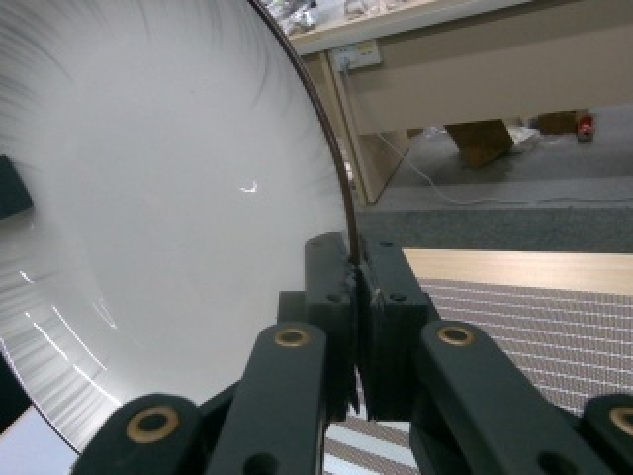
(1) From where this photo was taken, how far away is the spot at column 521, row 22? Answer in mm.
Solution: 1303
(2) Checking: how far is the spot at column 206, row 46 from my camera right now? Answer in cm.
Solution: 13
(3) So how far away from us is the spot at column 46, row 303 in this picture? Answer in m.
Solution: 0.19
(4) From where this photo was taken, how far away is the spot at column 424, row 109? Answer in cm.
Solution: 159
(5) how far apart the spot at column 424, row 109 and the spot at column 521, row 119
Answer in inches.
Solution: 28
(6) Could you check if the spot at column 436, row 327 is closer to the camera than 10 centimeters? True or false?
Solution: True
